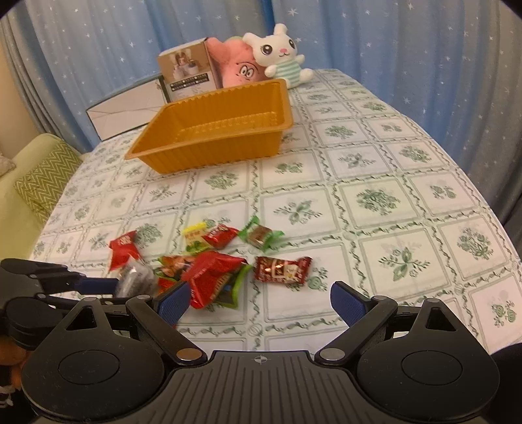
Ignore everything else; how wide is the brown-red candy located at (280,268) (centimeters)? 2.2 cm or so.
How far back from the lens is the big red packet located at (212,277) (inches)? I'd estimate 7.7 in.
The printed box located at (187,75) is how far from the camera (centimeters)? The printed box located at (187,75) sits about 52.6 cm away.
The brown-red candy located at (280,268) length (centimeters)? I'd say 5.1 cm.
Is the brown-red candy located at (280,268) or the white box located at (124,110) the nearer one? The brown-red candy is closest.
